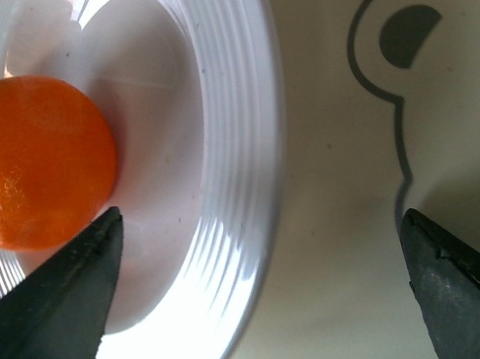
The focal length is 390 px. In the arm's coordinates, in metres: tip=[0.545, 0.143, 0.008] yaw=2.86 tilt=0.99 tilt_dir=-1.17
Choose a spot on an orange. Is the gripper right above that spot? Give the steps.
Orange: at (27, 149)
Spot straight below the gripper: (259, 219)
Offset right in the image ≈ -0.092 m
Offset up in the image ≈ 0.022 m
Image right, in the arm's axes = (cos(yaw), sin(yaw)) = (cos(2.86), sin(2.86)) = (-0.961, 0.278)
Image up, in the arm's axes = (-sin(yaw), cos(yaw)) = (-0.278, -0.961)
Move = offset right × image right + offset up × image up = -0.092 × (-0.961, 0.278) + 0.022 × (-0.278, -0.961) = (0.082, -0.047) m
Target = tip + move = (0.545, 0.143) + (0.082, -0.047) = (0.627, 0.096) m
Distance to move = √(0.082² + (-0.047)²) = 0.095 m
Lined up (within 0.02 m)? 0.095 ≥ 0.02, so no
